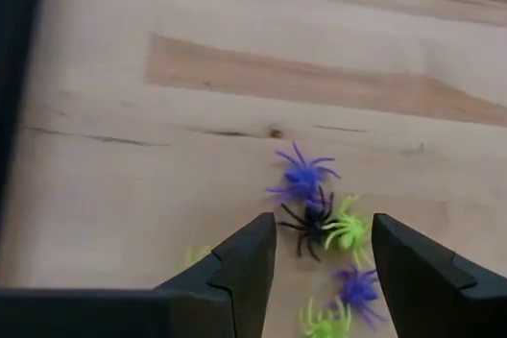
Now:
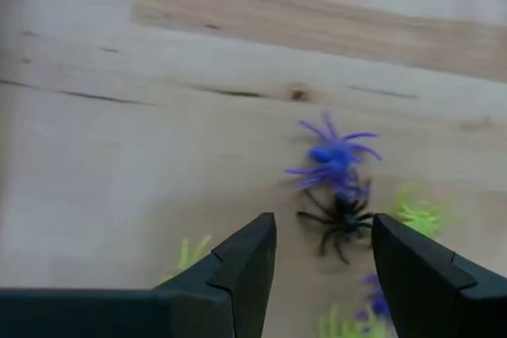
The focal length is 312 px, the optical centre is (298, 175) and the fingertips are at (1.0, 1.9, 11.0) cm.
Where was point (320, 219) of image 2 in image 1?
[296, 226]
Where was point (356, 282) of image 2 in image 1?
[328, 278]
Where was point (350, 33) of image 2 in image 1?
[314, 85]
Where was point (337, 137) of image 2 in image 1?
[305, 163]
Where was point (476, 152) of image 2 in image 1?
[415, 171]
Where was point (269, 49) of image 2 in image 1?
[251, 99]
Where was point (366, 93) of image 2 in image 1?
[326, 129]
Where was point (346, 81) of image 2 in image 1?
[311, 121]
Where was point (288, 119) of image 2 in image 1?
[266, 151]
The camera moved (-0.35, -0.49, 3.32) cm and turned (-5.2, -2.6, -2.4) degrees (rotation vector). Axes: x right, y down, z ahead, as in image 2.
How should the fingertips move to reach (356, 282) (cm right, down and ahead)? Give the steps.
In image 1: (328, 278)
Lens distortion: small
Corrected for the turn = (328, 278) rotated by (5.2, 2.6, 2.4) degrees = (338, 249)
Disparity in y = 249 - 282 = -33 px
Pixels from centre = 249 - 175 = 74 px
Depth = (focal length × move down - pixels from centre × move ahead) / disparity = (312 × (-0.49) - 74 × 3.32) / (-33) = (-152.88 - 245.68) / (-33) = -398.56 / (-33) = 12.1 cm
Right of the camera = (x - centre x) × depth / focal length = (356 - 298) × 12.1 / 312 = 2.2 cm
Down from the camera = (y - centre y) × depth / focal length = (282 - 175) × 12.1 / 312 = 4.1 cm
From the fingertips = (right, down, depth) - fingertips = (2.2, 4.1, 12.1) - (1.0, 1.9, 11.0) = (1.2, 2.2, 1.1) cm
Is that point where the fingertips would close? no
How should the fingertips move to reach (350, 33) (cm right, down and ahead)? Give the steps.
In image 1: (314, 85)
Lens distortion: small
Corrected for the turn = (314, 85) rotated by (5.2, 2.6, 2.4) degrees = (333, 54)
Disparity in y = 54 - 33 = 21 px
Pixels from centre = 54 - 175 = -121 px
Depth = (focal length × move down - pixels from centre × move ahead) / disparity = (312 × (-0.49) - (-121) × 3.32) / 21 = (-152.88 - (-401.72)) / 21 = 248.84 / 21 = 11.8 cm
Right of the camera = (x - centre x) × depth / focal length = (350 - 298) × 11.8 / 312 = 2.0 cm
Down from the camera = (y - centre y) × depth / focal length = (33 - 175) × 11.8 / 312 = -5.4 cm
From the fingertips = (right, down, depth) - fingertips = (2.0, -5.4, 11.8) - (1.0, 1.9, 11.0) = (1.0, -7.3, 0.8) cm
Is that point where the fingertips would close? no
